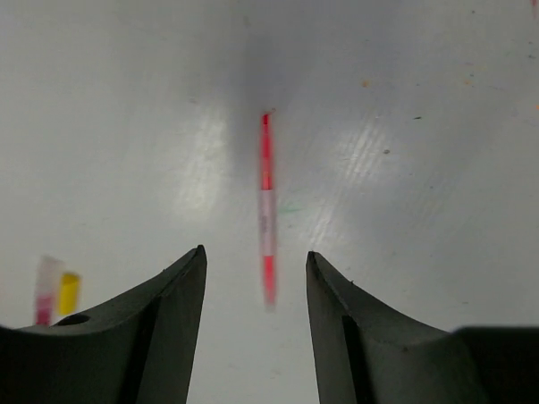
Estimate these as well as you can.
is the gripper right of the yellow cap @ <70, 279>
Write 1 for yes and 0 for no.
1

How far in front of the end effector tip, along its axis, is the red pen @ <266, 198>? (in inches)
2.9 in

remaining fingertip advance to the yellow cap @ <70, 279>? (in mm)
45 mm

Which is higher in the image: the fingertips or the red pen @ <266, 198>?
the red pen @ <266, 198>

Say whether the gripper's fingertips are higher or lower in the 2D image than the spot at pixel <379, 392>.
higher

